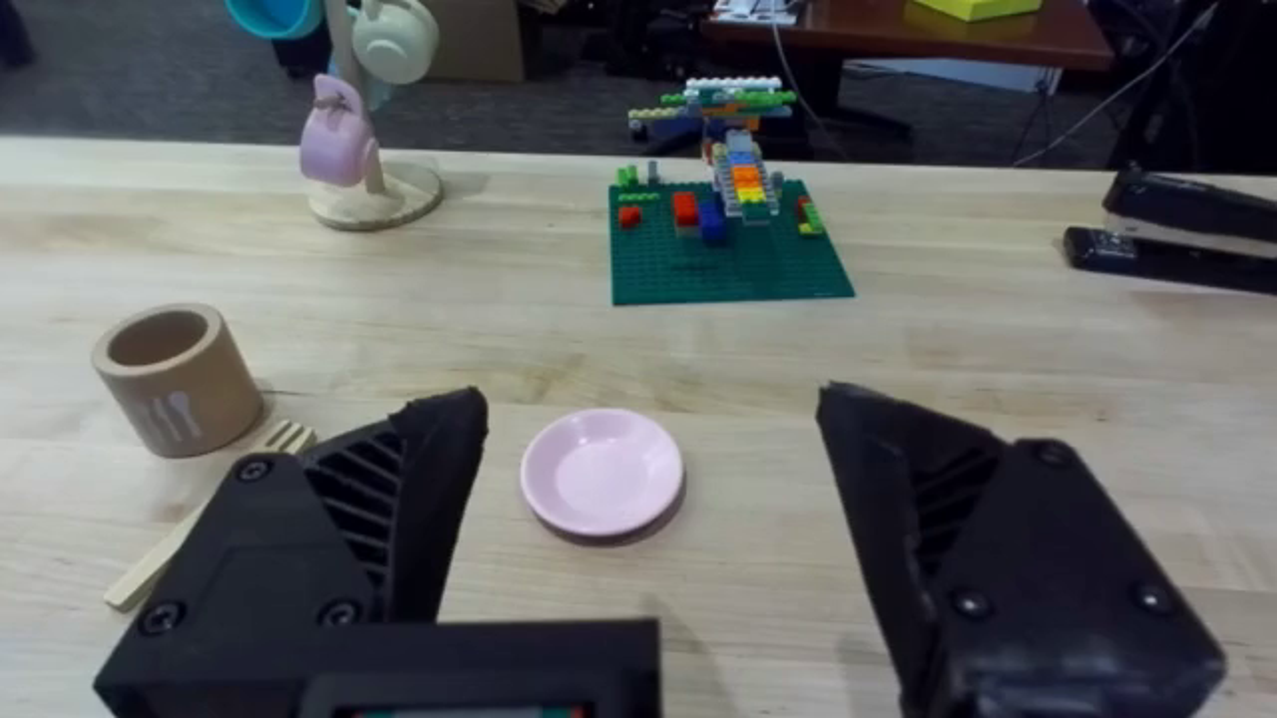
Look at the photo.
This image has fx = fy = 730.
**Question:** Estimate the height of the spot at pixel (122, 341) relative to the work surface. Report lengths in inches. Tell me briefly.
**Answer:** Its height is 2.1 in.

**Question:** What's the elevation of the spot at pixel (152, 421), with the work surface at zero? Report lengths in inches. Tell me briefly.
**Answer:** Its height is 1.1 in.

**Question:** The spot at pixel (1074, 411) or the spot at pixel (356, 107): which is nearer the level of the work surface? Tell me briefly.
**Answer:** The spot at pixel (1074, 411) is lower.

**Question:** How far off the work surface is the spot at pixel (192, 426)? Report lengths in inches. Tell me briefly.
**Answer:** Its height is 0.8 in.

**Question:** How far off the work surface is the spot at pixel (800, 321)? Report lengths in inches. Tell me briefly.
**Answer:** Its height is 0.0 in.

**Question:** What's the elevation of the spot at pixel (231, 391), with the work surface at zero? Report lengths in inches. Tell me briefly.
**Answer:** Its height is 1.1 in.

